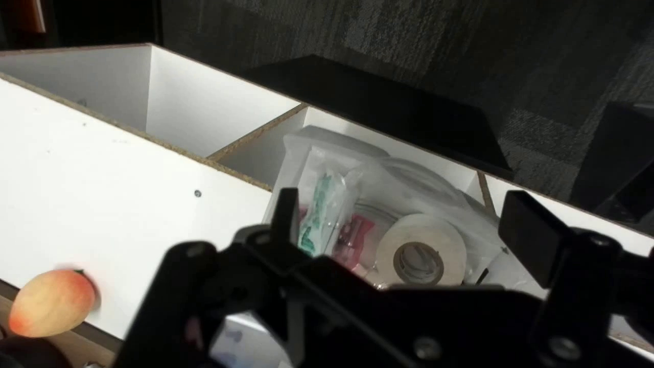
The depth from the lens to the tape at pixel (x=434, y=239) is twenty-one centimetres.
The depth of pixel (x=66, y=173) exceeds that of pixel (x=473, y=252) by twenty centimetres.
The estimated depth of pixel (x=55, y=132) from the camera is thirty-nine centimetres.
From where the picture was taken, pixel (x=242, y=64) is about one hundred sixteen centimetres away.
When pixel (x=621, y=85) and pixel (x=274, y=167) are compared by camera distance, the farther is pixel (x=621, y=85).
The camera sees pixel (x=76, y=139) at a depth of thirty-nine centimetres.
